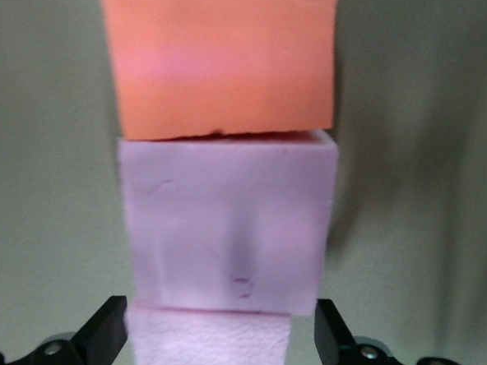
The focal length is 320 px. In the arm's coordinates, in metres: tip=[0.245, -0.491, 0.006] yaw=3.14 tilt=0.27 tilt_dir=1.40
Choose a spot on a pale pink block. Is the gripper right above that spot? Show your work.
Pale pink block: at (211, 356)
Where the gripper would land: (225, 292)
Offset right in the image ≈ 0.001 m
Offset up in the image ≈ 0.018 m, after correcting for the viewing angle (in raw pixels, the point is below the landing spot)
Image right, in the arm's axes = (cos(yaw), sin(yaw)) = (cos(3.14), sin(3.14)) = (-1.000, 0.002)
Image up, in the arm's axes = (-sin(yaw), cos(yaw)) = (-0.002, -1.000)
Move = offset right × image right + offset up × image up = 0.001 × (-1.000, 0.002) + 0.018 × (-0.002, -1.000) = (-0.001, -0.018) m
Goal = tip + move = (0.245, -0.491) + (-0.001, -0.018) = (0.244, -0.509) m
Length of the move = √((-0.001)² + (-0.018)²) = 0.018 m
Lined up (within 0.02 m)? 0.018 < 0.02, so yes
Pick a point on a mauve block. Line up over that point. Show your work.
Mauve block: at (227, 225)
Where the gripper would land: (225, 292)
Offset right in the image ≈ 0.009 m
Offset up in the image ≈ 0.071 m
Image right, in the arm's axes = (cos(yaw), sin(yaw)) = (cos(3.14), sin(3.14)) = (-1.000, 0.002)
Image up, in the arm's axes = (-sin(yaw), cos(yaw)) = (-0.002, -1.000)
Move = offset right × image right + offset up × image up = 0.009 × (-1.000, 0.002) + 0.071 × (-0.002, -1.000) = (-0.009, -0.071) m
Goal = tip + move = (0.245, -0.491) + (-0.009, -0.071) = (0.236, -0.562) m
Length of the move = √((-0.009)² + (-0.071)²) = 0.072 m
Already lined up (within 0.02 m)? 0.072 ≥ 0.02, so no
